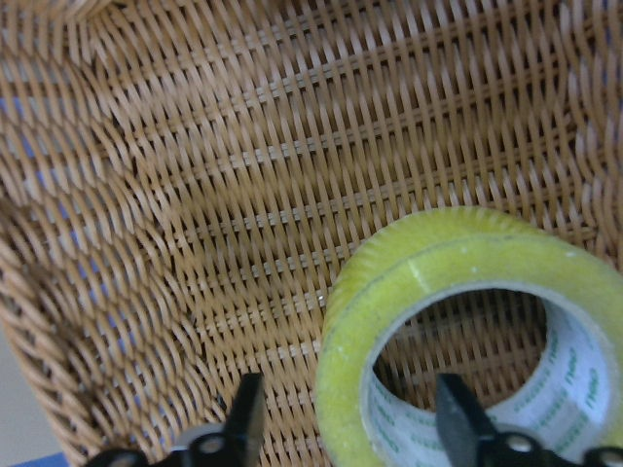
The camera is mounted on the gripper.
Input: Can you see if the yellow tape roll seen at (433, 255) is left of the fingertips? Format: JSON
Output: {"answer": false}
